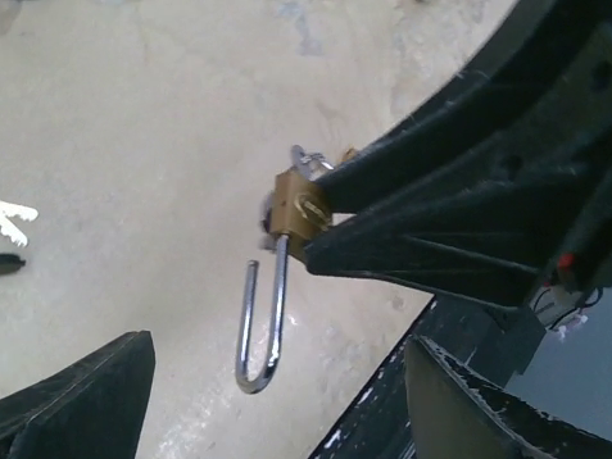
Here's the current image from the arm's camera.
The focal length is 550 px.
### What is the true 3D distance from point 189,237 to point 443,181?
about 261 mm

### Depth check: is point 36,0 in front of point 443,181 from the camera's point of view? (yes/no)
no

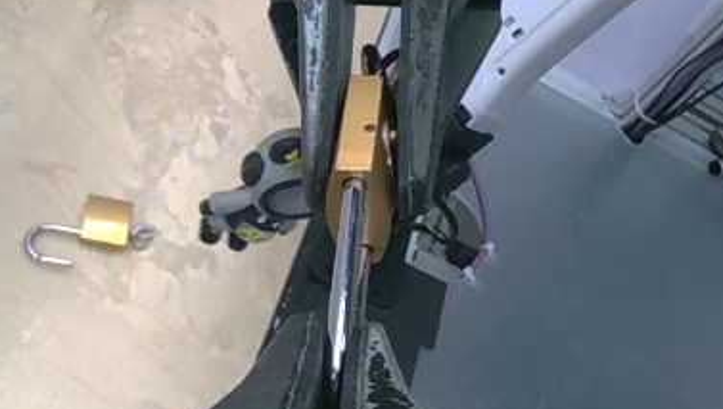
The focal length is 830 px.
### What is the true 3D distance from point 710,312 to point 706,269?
about 51 mm

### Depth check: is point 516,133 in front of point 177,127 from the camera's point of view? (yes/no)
no

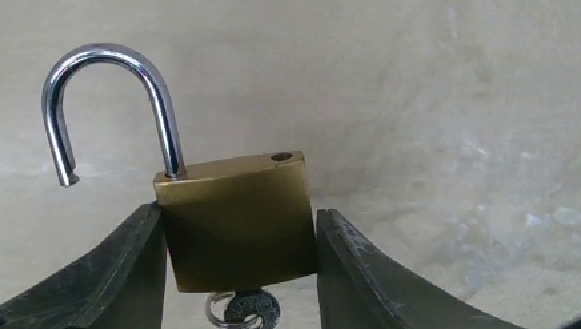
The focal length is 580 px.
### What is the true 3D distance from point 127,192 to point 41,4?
about 67 mm

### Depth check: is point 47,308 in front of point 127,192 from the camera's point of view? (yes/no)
yes

